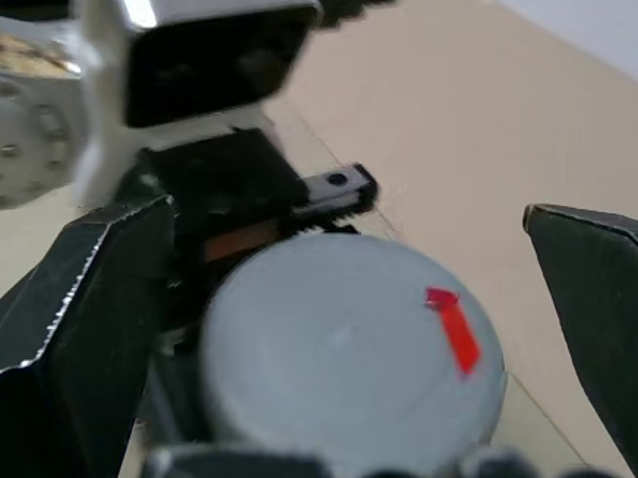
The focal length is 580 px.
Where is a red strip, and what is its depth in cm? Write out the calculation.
Pixel: (442, 300)
Endpoints: (436, 288), (473, 364)
Size in the image = sqrt((473 - 436)**2 + (364 - 288)**2) = 85 px
Physical size ~ 1.5 cm
Depth = focal length * physical size / size in the image = 580 * 1.5 / 85 = 10.2 cm
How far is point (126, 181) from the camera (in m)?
0.154
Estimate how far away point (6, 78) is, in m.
0.161
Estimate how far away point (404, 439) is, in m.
0.084
